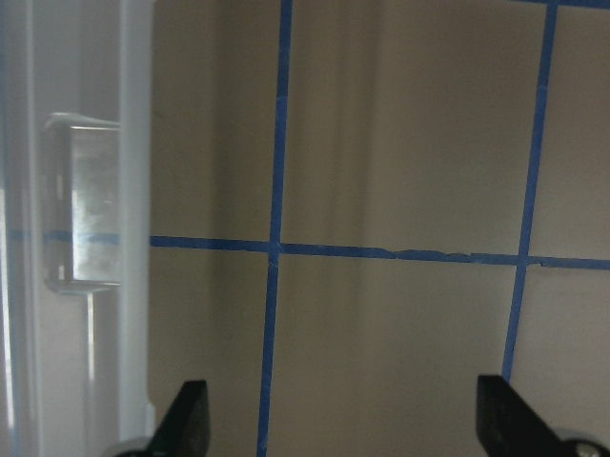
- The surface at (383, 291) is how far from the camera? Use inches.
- 16.7 inches
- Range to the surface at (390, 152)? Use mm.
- 402 millimeters
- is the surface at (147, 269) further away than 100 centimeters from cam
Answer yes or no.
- no
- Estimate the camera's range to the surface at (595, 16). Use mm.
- 389 millimeters
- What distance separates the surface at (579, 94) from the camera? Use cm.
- 40.1 centimeters
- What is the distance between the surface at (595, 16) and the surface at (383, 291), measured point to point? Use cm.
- 31.0 centimeters
